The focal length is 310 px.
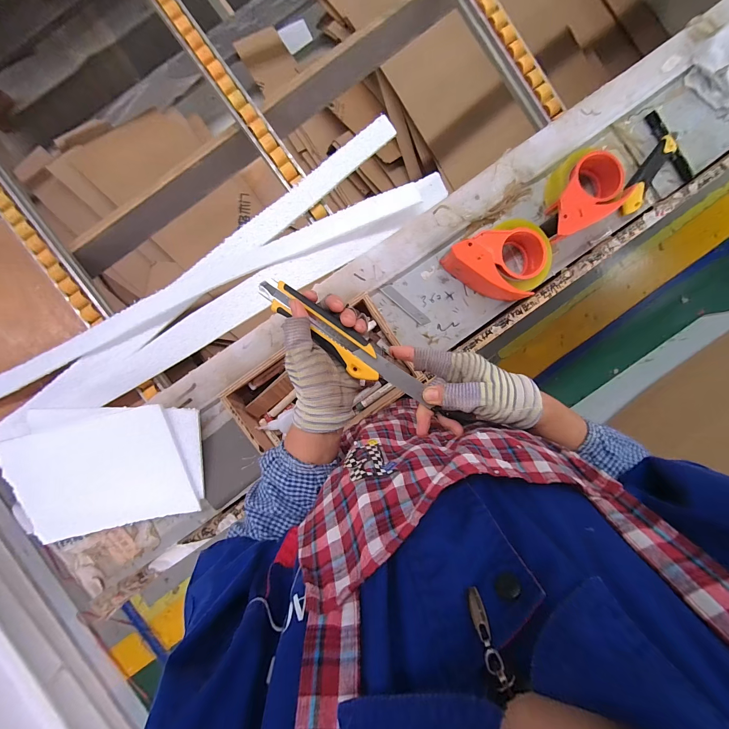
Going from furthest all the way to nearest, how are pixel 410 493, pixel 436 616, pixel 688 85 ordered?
1. pixel 688 85
2. pixel 410 493
3. pixel 436 616

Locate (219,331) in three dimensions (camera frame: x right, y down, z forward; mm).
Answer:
(-248, -57, 530)

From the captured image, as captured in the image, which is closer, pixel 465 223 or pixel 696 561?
pixel 696 561

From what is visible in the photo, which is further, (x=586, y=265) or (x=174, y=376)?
(x=174, y=376)

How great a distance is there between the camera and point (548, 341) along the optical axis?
4.408 ft

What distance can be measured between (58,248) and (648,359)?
6.334ft

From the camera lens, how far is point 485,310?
54.0cm

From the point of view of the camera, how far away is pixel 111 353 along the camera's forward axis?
0.54 meters

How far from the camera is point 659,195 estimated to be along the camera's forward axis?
556 millimetres

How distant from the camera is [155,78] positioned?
1.10m

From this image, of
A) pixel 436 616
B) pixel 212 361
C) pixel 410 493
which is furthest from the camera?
pixel 212 361

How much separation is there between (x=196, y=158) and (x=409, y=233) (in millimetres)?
427

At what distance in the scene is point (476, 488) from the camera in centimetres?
22.6

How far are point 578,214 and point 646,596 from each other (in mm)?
517

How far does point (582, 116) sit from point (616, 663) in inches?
28.26

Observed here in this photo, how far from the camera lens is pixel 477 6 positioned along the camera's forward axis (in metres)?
0.56

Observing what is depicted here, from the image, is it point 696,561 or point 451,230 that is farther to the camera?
point 451,230

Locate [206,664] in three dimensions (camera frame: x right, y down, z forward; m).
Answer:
(-0.091, 0.174, 0.179)

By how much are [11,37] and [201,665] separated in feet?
7.15

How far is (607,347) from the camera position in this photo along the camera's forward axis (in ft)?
4.55

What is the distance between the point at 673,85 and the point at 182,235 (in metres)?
1.15

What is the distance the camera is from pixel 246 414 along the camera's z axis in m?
0.50

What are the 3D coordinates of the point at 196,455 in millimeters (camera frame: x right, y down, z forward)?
(-282, 153, 518)
